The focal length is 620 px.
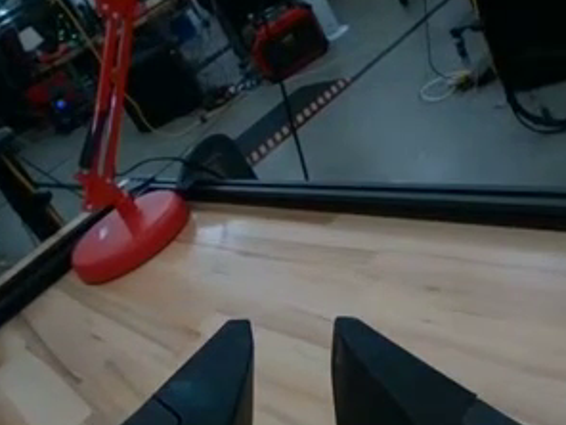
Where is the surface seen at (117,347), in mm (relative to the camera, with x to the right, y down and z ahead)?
(-143, 116, 522)

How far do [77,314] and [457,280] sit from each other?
1.302 feet

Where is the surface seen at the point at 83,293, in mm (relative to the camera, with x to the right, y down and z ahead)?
(-219, 89, 663)

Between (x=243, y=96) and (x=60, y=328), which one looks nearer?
(x=60, y=328)

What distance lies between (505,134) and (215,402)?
2.320 metres

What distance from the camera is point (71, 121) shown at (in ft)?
17.699

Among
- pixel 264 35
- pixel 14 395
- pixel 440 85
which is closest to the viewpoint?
pixel 14 395

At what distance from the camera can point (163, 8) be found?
4532mm

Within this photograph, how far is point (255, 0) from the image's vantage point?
4351 mm

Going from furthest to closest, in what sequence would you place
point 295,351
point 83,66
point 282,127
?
point 83,66
point 282,127
point 295,351

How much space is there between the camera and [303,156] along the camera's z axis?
2977mm

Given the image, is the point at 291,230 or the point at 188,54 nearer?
the point at 291,230

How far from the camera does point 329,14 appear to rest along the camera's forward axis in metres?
4.455

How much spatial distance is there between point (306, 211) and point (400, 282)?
0.560 ft

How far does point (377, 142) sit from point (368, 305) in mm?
2339

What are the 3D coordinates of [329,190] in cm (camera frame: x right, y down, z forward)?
(4.0, -1.9, 54.7)

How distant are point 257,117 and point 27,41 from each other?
7.996 feet

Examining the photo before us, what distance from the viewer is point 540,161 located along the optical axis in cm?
199.1

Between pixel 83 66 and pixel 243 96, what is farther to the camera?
pixel 83 66

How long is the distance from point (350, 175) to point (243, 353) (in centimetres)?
249.6

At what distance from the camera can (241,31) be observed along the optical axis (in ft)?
14.288

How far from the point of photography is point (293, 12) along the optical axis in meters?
4.119

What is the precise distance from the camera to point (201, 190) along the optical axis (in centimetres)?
70.8
